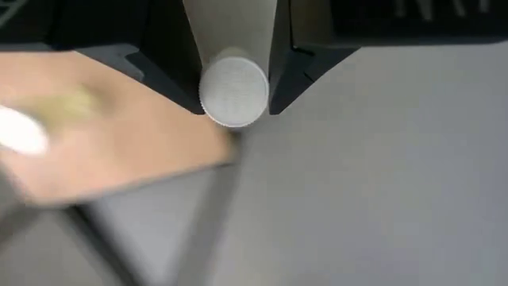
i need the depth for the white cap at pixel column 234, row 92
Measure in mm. 93 mm
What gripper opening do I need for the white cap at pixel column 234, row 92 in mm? 26 mm
